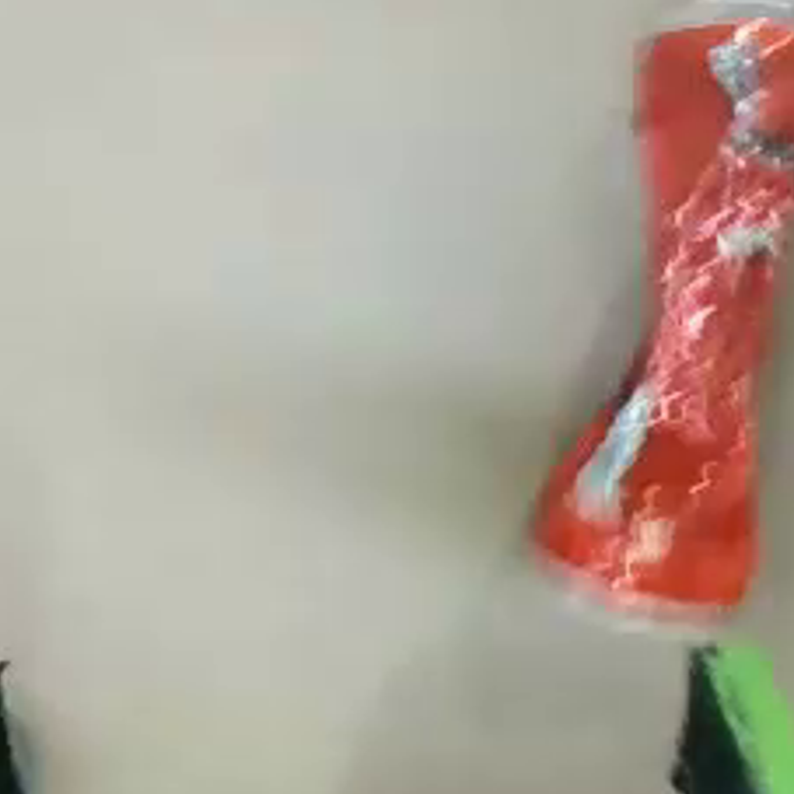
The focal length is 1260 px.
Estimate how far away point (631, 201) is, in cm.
28.5
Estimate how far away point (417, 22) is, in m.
0.292
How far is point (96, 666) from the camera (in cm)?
32.4
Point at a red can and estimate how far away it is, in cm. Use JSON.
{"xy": [708, 337], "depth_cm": 24.2}
